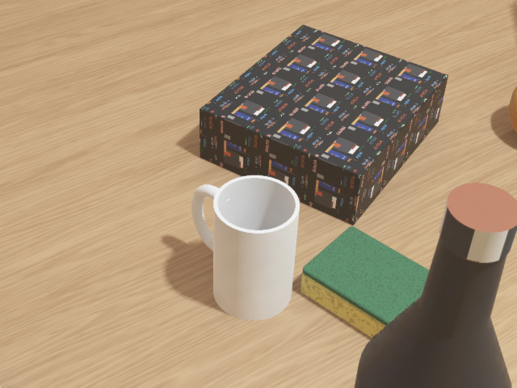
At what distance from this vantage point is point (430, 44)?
1016 mm

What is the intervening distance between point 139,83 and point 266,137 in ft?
0.74

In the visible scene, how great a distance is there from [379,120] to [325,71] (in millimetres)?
92

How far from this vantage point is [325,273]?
0.68 m

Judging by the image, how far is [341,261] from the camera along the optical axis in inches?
27.29

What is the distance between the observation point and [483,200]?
0.34m

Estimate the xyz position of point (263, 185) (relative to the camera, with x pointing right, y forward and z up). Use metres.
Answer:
(0.004, 0.667, 0.007)

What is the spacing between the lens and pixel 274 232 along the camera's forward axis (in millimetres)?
619

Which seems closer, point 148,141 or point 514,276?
point 514,276

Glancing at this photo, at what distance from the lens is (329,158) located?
2.446ft

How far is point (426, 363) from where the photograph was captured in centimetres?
37.8

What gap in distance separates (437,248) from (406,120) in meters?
0.45

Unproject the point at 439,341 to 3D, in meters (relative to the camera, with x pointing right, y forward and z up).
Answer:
(0.081, 0.373, -0.065)

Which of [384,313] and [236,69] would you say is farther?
[236,69]

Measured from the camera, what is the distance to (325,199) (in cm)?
76.9

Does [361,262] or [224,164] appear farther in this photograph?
[224,164]

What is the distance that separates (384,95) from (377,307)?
0.25 m
